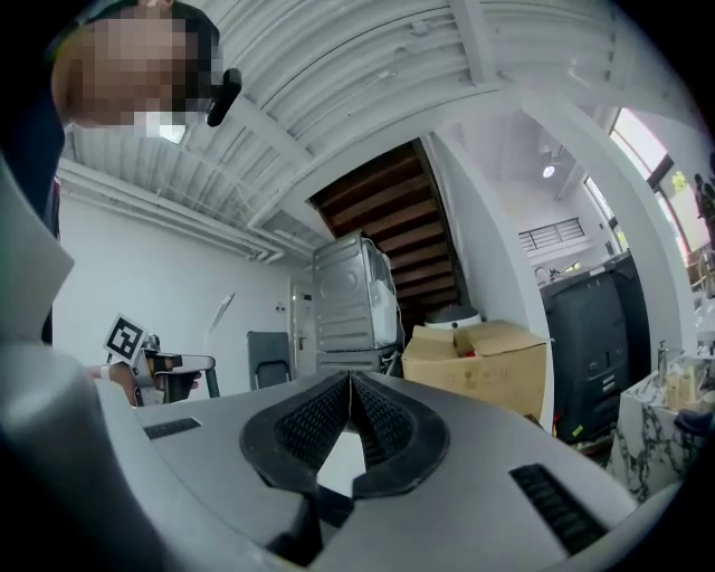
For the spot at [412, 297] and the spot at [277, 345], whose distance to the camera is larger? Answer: The spot at [412, 297].
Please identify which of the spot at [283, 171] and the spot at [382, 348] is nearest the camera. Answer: The spot at [382, 348].
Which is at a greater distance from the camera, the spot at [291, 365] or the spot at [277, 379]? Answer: The spot at [291, 365].
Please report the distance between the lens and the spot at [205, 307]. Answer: 1.54 metres.
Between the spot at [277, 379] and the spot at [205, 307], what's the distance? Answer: 1.25 metres.
